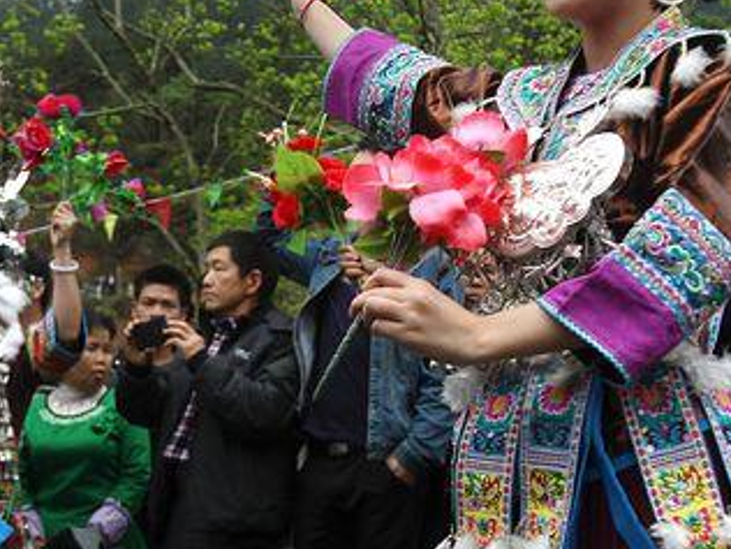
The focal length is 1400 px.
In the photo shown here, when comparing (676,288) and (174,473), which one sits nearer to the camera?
(676,288)

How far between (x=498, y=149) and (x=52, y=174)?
133 inches

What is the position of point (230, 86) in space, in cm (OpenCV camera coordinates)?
(-117, -161, 1211)

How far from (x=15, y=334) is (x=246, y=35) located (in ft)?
30.6

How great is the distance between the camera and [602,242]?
229 centimetres

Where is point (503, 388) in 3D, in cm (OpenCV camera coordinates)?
(23, 19, 239)

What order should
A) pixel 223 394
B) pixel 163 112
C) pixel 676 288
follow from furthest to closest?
pixel 163 112 → pixel 223 394 → pixel 676 288

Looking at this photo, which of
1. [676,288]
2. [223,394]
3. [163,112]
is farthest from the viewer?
[163,112]

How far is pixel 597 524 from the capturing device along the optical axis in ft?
7.40

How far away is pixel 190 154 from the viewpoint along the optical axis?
1233cm

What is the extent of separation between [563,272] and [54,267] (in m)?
2.96

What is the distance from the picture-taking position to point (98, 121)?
12.6m

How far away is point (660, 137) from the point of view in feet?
7.33

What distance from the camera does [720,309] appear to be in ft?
7.67

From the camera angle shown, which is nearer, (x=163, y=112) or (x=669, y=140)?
(x=669, y=140)

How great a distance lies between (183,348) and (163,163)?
28.2 feet

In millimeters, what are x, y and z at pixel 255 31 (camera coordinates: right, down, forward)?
(-986, -2163, 12621)

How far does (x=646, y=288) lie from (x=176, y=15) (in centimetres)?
1117

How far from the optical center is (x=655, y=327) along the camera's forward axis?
2078mm

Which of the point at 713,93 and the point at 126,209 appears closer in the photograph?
the point at 713,93

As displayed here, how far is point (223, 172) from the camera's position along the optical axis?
43.0ft

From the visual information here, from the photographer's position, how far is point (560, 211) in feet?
6.99

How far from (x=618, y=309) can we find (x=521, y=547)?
16.9 inches
